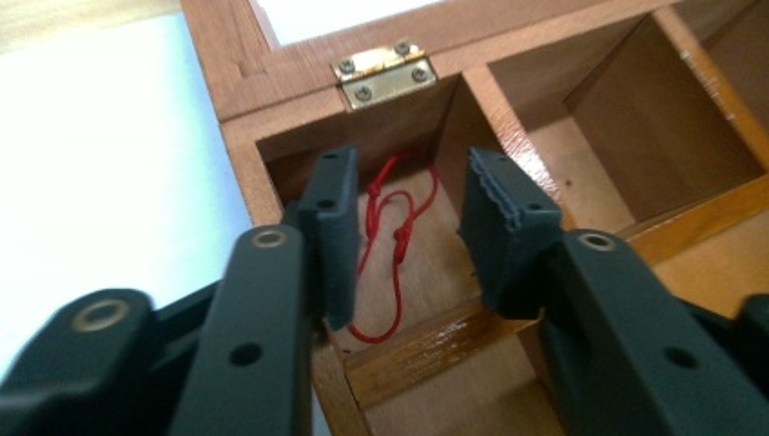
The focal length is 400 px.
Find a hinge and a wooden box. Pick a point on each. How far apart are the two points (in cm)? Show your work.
Hinge: at (383, 73), depth ≈ 10.3 cm
Wooden box: at (610, 88), depth ≈ 13.9 cm
Gap in the image plane ≈ 8.1 cm
Depth gap = 13.9 - 10.3 = 3.6 cm
Total distance = √(gap in the image plane² + depth gap²) = √(8.1² + 3.6²) = 8.9 cm
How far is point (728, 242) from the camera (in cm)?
15.1
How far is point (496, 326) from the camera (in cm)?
8.3
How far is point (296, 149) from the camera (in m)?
0.104
